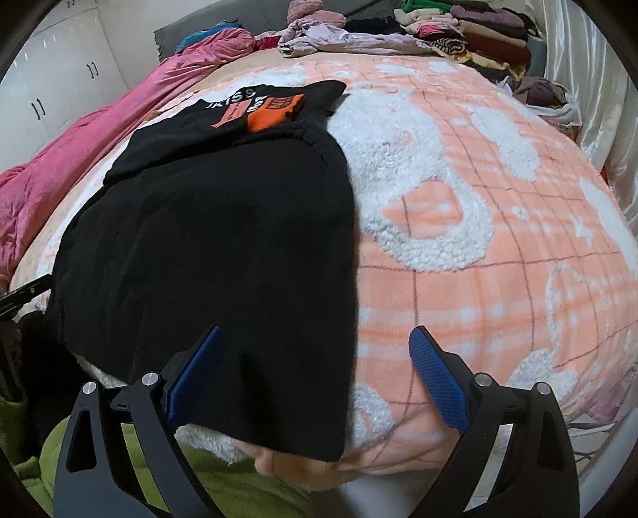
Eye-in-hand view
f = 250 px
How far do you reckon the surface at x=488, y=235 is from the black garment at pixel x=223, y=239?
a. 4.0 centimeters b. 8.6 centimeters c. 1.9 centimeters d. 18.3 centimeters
d
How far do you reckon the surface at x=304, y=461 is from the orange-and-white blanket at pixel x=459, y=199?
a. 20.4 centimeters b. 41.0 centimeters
a
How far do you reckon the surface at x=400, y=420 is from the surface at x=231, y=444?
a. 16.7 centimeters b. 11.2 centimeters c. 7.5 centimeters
b
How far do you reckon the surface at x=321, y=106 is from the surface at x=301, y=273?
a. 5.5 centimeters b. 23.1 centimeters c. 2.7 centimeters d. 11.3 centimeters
b
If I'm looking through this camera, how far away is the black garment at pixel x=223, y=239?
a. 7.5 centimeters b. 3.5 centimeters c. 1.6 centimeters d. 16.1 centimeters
d
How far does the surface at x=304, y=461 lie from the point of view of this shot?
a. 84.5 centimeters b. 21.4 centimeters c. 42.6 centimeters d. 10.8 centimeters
d
